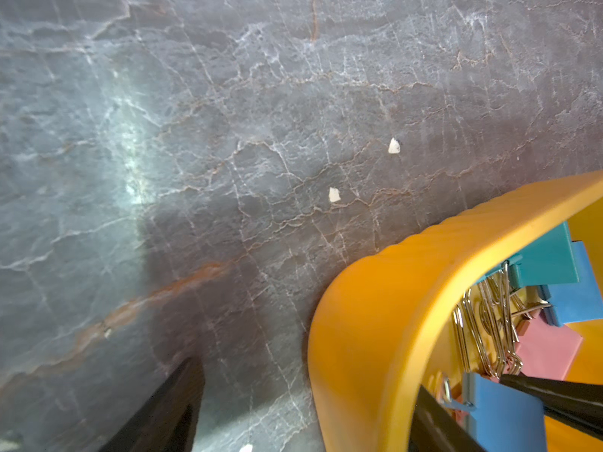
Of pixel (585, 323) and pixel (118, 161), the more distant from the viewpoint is pixel (585, 323).
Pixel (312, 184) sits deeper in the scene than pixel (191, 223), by twenty-three millimetres.
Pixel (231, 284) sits one hundred six millimetres from the camera.
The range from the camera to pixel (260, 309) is one hundred eleven millimetres.
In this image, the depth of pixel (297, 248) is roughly one hundred eighteen millimetres.
